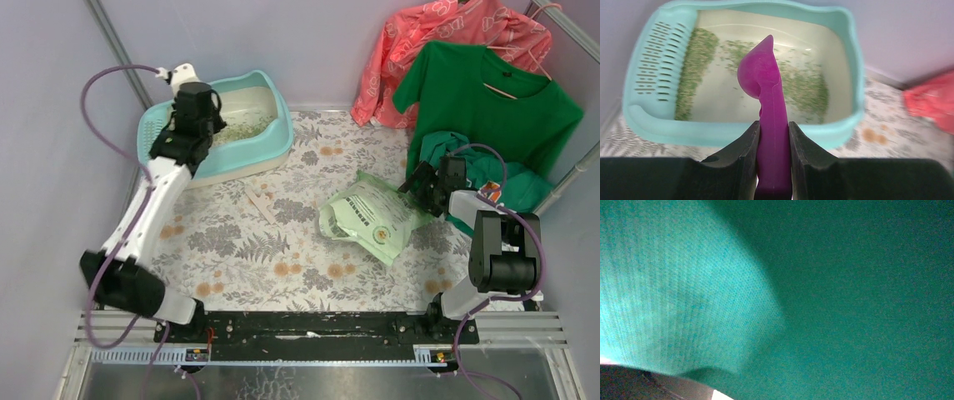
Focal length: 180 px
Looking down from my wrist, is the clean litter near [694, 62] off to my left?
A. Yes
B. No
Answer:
A. Yes
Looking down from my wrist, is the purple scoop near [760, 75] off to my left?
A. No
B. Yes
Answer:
B. Yes
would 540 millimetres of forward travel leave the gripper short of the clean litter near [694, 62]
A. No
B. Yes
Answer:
A. No
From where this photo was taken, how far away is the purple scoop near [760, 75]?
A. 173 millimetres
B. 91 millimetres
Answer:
A. 173 millimetres
